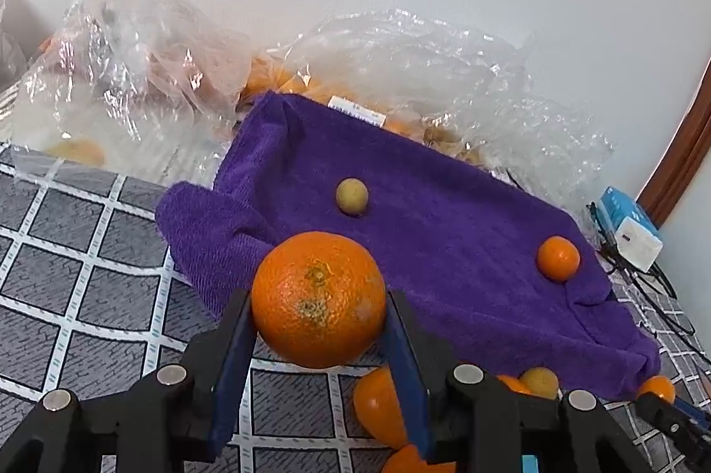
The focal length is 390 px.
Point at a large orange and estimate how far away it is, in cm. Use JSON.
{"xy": [319, 288], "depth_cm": 10.1}
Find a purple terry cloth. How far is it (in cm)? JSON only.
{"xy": [451, 236], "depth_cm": 30.7}
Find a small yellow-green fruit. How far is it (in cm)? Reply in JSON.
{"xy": [351, 193], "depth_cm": 27.1}
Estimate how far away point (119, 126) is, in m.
0.245
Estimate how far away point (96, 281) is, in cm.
16.5
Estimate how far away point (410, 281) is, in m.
0.245
